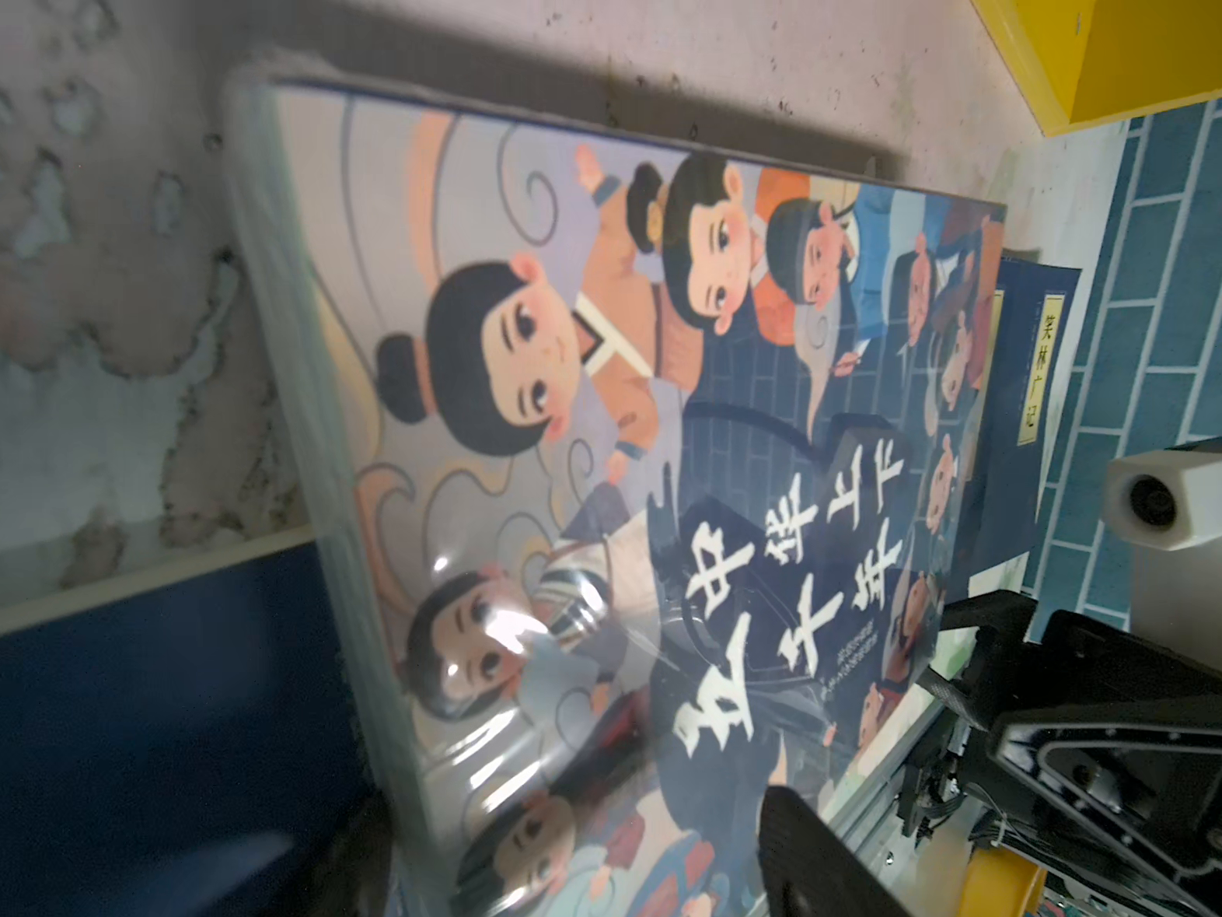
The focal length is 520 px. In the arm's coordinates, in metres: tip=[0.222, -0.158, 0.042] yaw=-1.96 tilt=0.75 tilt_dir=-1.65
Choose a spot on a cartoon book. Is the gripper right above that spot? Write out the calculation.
Cartoon book: pixel (629, 361)
Where the gripper would land: (563, 806)
Error right in the picture ≈ 0.014 m
Error up in the picture ≈ 0.073 m
Picture right, in the arm's axes = (cos(yaw), sin(yaw)) = (cos(-1.96), sin(-1.96)) = (-0.379, -0.925)
Picture up, in the arm's axes = (-sin(yaw), cos(yaw)) = (0.925, -0.379)
Move = error right · picture right + error up · picture up = 0.014 · (-0.379, -0.925) + 0.073 · (0.925, -0.379) = (0.062, -0.041) m
Target = tip + move = (0.222, -0.158) + (0.062, -0.041) = (0.284, -0.199) m
Distance to move = √(0.062² + (-0.041)²) = 0.074 m
Lined up (within 0.02 m)? 0.074 ≥ 0.02, so no
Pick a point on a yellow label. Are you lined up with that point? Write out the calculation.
Yellow label: pixel (1054, 302)
Where the gripper would land: (563, 806)
Error right in the picture ≈ 0.423 m
Error up in the picture ≈ 0.111 m
Picture right, in the arm's axes = (cos(yaw), sin(yaw)) = (cos(-1.96), sin(-1.96)) = (-0.379, -0.925)
Picture up, in the arm's axes = (-sin(yaw), cos(yaw)) = (0.925, -0.379)
Move = error right · picture right + error up · picture up = 0.423 · (-0.379, -0.925) + 0.111 · (0.925, -0.379) = (-0.058, -0.433) m
Target = tip + move = (0.222, -0.158) + (-0.058, -0.433) = (0.164, -0.591) m
Distance to move = √((-0.058)² + (-0.433)²) = 0.437 m
Lined up (within 0.02 m)? 0.437 ≥ 0.02, so no
